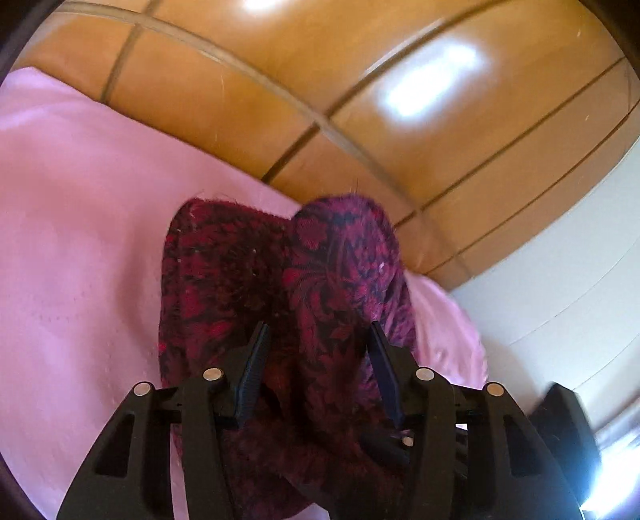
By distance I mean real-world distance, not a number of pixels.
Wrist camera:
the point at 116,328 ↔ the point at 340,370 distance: 5.9 in
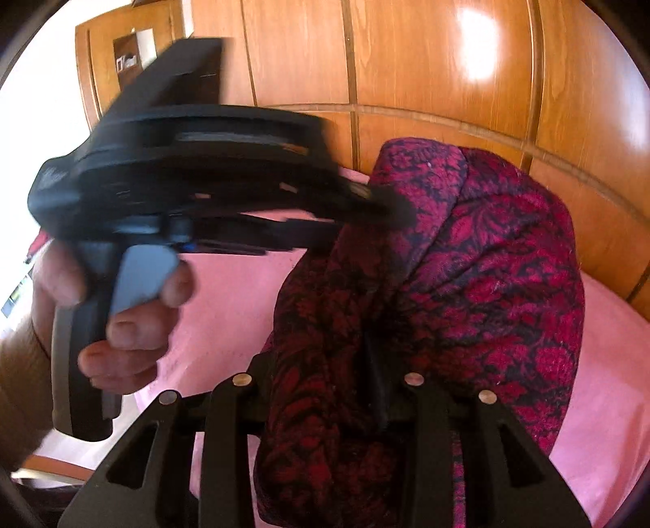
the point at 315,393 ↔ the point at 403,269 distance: 3.0 in
